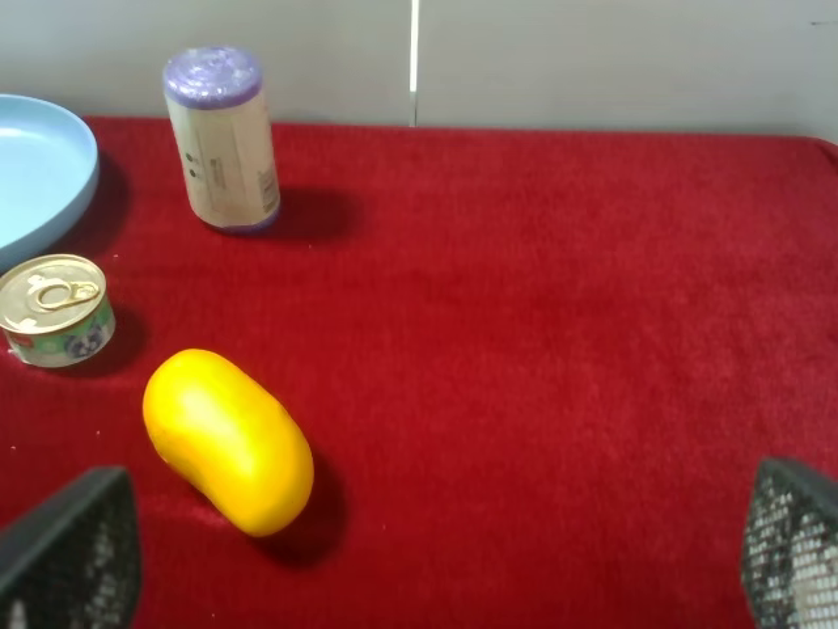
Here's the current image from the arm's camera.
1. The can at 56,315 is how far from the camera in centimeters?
That's 46.3 centimetres.
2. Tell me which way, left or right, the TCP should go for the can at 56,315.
Pretty sure it's left.
